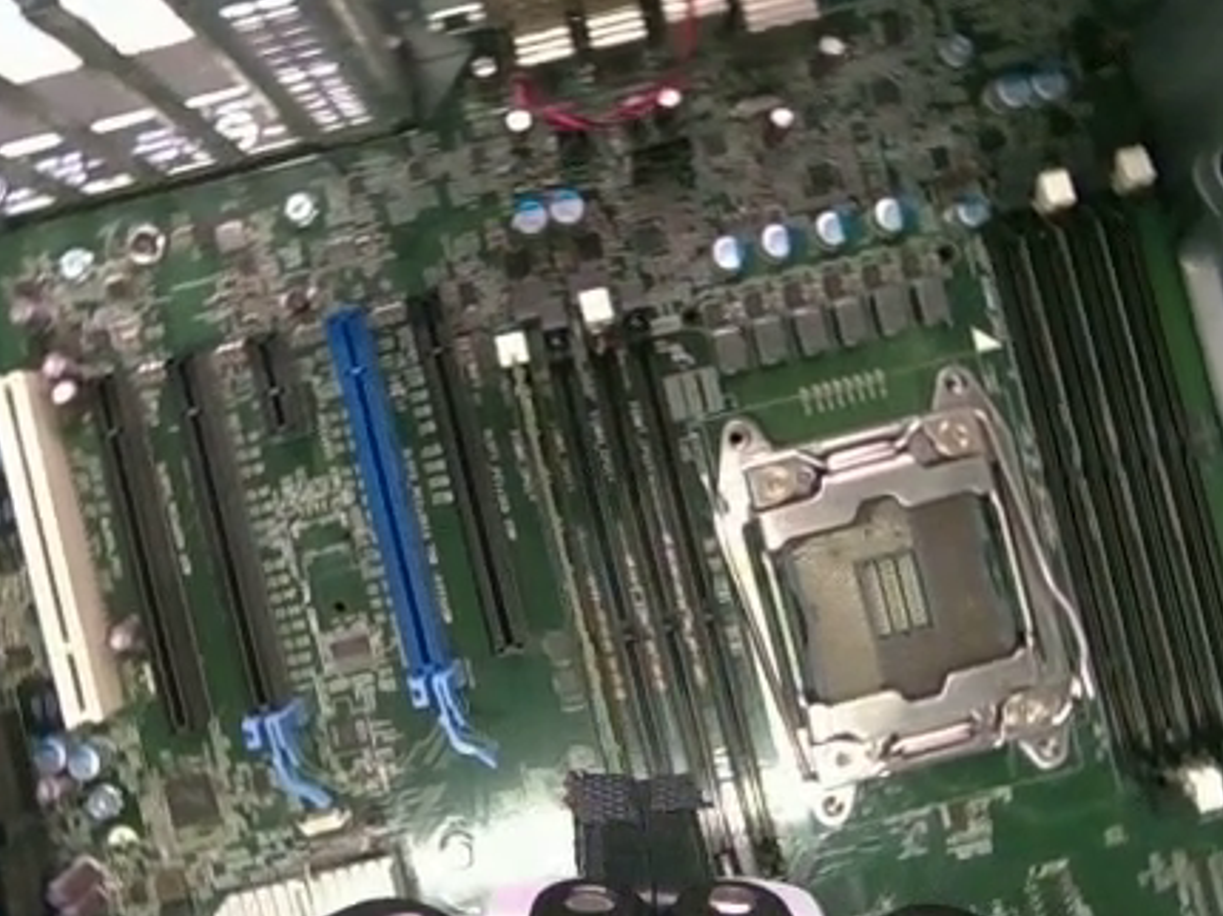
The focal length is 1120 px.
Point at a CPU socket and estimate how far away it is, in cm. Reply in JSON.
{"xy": [903, 595], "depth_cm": 28.1}
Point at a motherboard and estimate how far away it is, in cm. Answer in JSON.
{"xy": [743, 439], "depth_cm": 28.4}
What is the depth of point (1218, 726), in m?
0.280
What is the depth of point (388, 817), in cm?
28.1
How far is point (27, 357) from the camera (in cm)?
28.4
